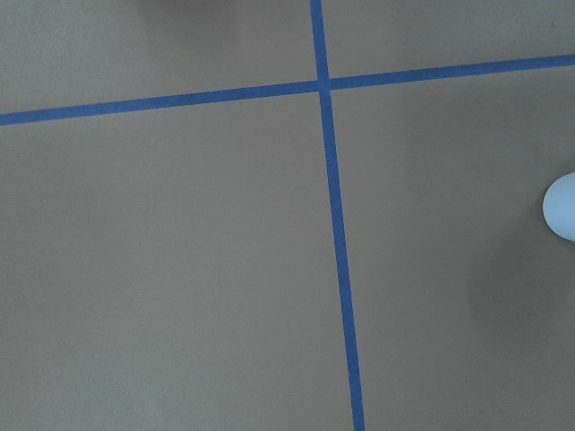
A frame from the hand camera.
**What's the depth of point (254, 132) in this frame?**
379 mm.

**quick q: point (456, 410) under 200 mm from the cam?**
No.

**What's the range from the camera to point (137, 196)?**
381 mm.

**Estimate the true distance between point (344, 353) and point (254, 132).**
216 mm.

